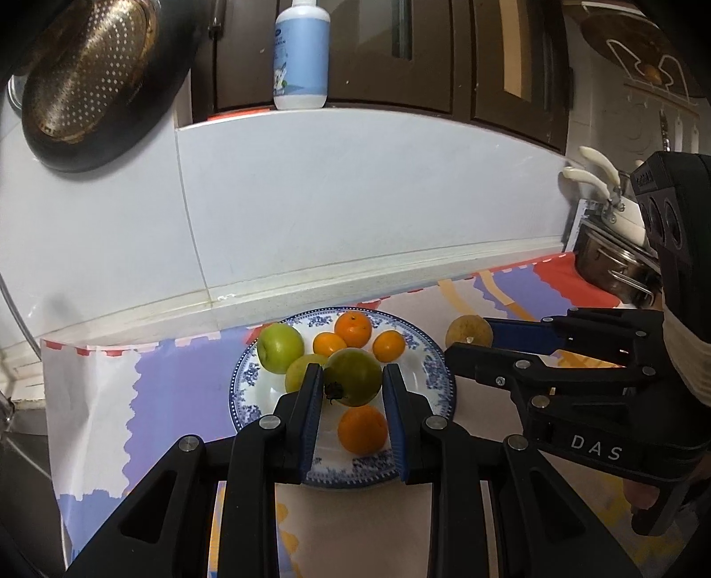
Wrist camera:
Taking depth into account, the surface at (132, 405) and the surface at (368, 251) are 345 mm apart.
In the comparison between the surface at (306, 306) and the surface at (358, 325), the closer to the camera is the surface at (358, 325).
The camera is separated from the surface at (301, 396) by 95 mm.
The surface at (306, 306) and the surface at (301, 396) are 247 mm apart.
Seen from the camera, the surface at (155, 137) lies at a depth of 176 mm.
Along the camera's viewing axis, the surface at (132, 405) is 213 mm out.
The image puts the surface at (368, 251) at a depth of 344 mm.
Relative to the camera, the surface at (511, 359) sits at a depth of 104 mm.
